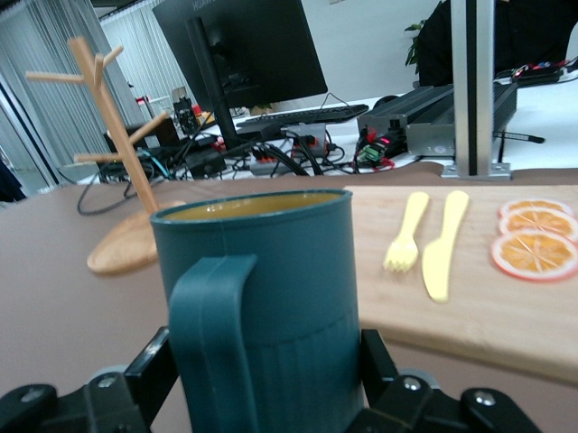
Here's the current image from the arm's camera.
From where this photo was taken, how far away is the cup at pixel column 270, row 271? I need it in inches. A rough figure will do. 4
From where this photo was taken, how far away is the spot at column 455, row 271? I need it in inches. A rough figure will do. 11
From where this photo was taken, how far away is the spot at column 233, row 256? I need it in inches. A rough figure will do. 4
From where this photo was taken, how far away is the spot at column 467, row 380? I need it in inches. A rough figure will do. 8
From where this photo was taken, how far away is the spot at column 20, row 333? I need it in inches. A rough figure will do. 15
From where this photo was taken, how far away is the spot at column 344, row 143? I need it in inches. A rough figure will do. 31
